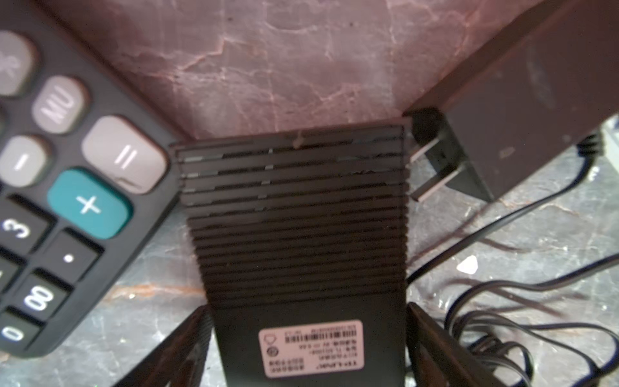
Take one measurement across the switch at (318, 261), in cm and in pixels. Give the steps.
Physical span ≈ 6.5 cm
Edge pixels: (200, 274), (406, 252)
Span in pixels = √((406 - 200)² + (274 - 252)²) = 207 px
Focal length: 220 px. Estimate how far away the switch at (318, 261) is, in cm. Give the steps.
Distance = focal length × physical span / span in pixels = 220 × 6.5 / 207 = 6.9 cm
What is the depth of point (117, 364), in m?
0.11
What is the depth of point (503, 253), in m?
0.10
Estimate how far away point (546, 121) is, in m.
0.06
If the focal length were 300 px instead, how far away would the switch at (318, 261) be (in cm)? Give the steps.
Distance = focal length × physical span / span in pixels = 300 × 6.5 / 207 = 9.4 cm
